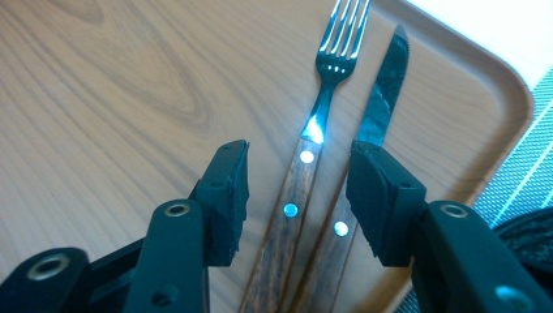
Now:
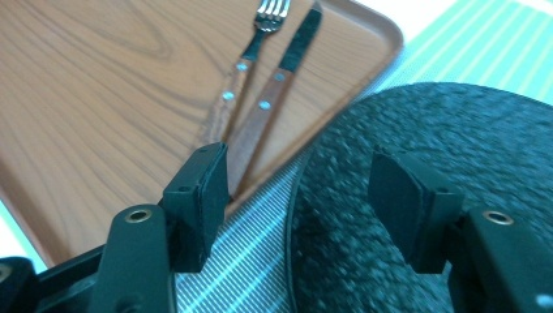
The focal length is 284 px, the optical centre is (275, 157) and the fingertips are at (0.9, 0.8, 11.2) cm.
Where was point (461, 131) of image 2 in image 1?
out of view
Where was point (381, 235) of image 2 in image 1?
out of view
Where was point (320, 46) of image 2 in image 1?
[407, 106]
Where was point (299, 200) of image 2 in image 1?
out of view
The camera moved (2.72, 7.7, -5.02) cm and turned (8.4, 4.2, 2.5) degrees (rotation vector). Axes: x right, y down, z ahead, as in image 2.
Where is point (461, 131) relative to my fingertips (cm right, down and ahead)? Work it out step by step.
Match in image 1: out of view, so can't triangulate
Depth by eye ≈ 16.4 cm
Right of the camera = (x - centre x) * depth / focal length = (461 - 275) * 16.4 / 284 = 10.7 cm
Down from the camera = (y - centre y) * depth / focal length = (131 - 157) * 16.4 / 284 = -1.5 cm
Offset = (right, down, depth) - fingertips = (10.7, -1.5, 16.4) - (0.9, 0.8, 11.2) = (9.8, -2.3, 5.2) cm
Between the fingers? no
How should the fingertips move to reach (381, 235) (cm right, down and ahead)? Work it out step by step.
Match in image 1: out of view, so can't triangulate
Depth by eye ≈ 12.9 cm
Right of the camera = (x - centre x) * depth / focal length = (381 - 275) * 12.9 / 284 = 4.8 cm
Down from the camera = (y - centre y) * depth / focal length = (235 - 157) * 12.9 / 284 = 3.5 cm
Offset = (right, down, depth) - fingertips = (4.8, 3.5, 12.9) - (0.9, 0.8, 11.2) = (3.9, 2.7, 1.7) cm
Between the fingers? no
